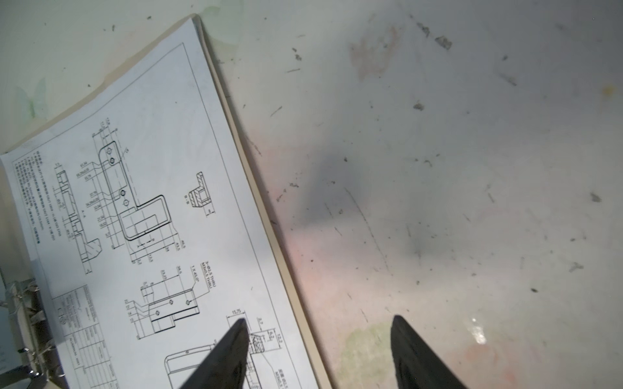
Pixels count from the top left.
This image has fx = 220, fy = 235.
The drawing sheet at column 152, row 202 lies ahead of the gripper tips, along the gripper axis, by 8 cm.
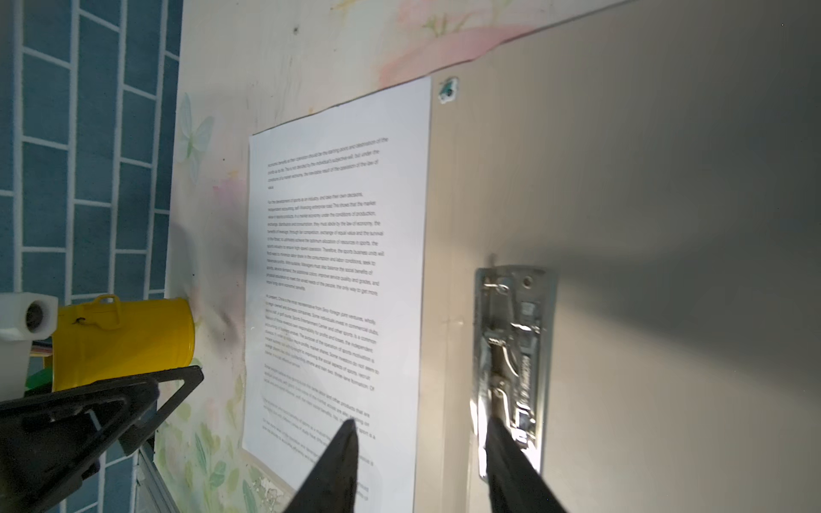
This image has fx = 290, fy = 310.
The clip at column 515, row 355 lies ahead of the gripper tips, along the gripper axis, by 5 cm.
